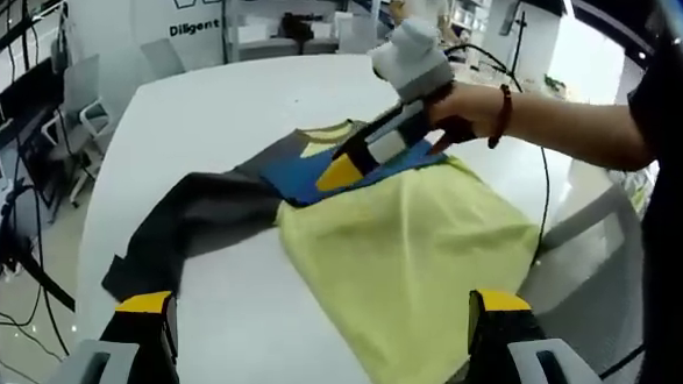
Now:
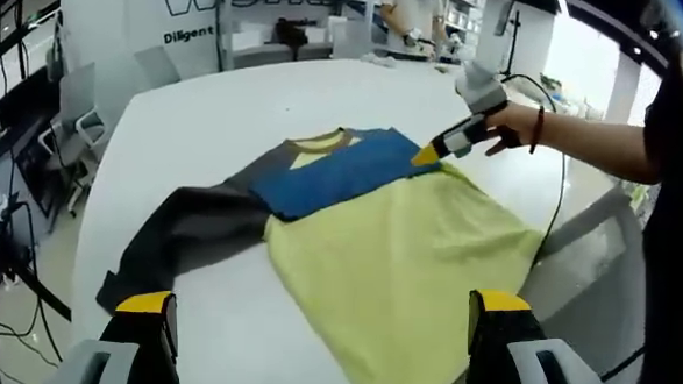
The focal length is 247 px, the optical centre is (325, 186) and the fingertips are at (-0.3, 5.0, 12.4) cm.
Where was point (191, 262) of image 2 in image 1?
[202, 246]
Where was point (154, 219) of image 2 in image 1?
[164, 203]
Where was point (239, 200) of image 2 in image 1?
[250, 186]
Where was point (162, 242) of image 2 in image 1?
[174, 225]
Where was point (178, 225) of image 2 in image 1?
[190, 208]
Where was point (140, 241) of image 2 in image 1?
[149, 225]
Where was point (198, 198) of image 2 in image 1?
[210, 183]
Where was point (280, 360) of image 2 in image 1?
[292, 345]
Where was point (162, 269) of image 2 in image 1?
[173, 252]
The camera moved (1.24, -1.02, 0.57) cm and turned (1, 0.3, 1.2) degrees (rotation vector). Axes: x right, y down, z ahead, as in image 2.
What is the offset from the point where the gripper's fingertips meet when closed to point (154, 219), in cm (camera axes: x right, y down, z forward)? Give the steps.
Same point in image 1: (164, 203)
Lens distortion: too large to triangulate
Estimated depth ≈ 25.6 cm
Right of the camera ≈ -21.7 cm
Down from the camera ≈ 4.2 cm
From the fingertips = (right, down, depth) − fingertips = (-21.7, 4.2, 25.6) − (-0.3, 5.0, 12.4) = (-21.4, -0.8, 13.2) cm
Between the fingers? no
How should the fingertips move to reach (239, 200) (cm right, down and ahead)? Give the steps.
Same point in image 1: (250, 186)
Lens distortion: too large to triangulate
Estimated depth ≈ 31.2 cm
Right of the camera ≈ -11.4 cm
Down from the camera ≈ 1.9 cm
From the fingertips = (right, down, depth) − fingertips = (-11.4, 1.9, 31.2) − (-0.3, 5.0, 12.4) = (-11.1, -3.1, 18.8) cm
Between the fingers? no
